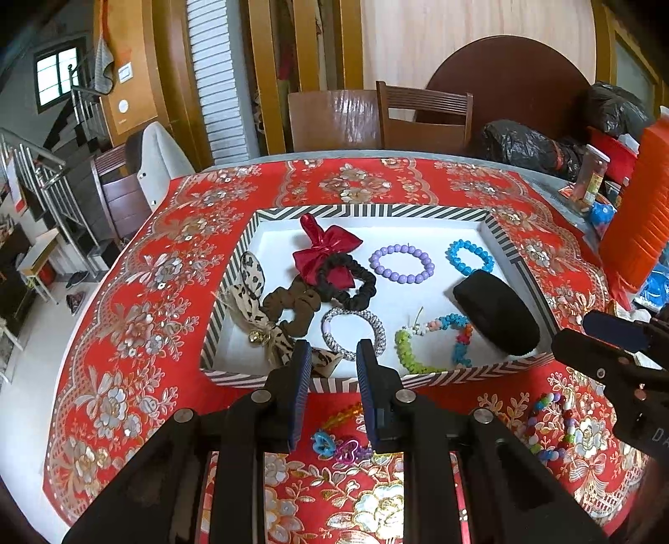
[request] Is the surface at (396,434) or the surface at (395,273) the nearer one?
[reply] surface at (396,434)
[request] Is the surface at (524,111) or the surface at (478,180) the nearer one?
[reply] surface at (478,180)
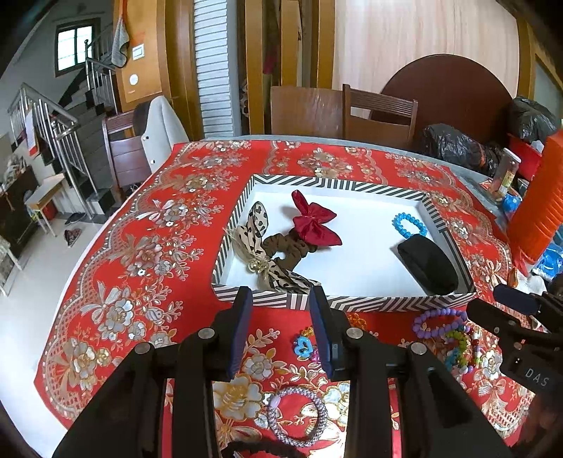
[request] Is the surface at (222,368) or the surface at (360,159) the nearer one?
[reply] surface at (222,368)
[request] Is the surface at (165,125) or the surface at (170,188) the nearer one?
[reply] surface at (170,188)
